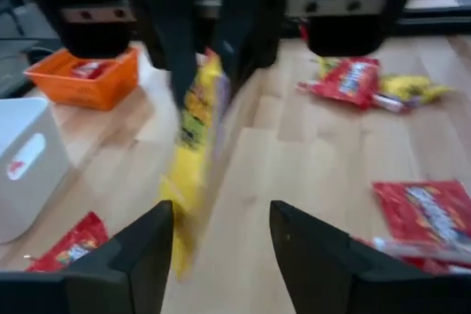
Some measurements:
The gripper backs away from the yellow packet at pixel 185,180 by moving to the right.
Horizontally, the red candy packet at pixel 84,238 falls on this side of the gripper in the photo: left
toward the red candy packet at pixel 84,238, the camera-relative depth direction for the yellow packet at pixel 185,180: farther
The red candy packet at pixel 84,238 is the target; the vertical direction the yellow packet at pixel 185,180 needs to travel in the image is down.
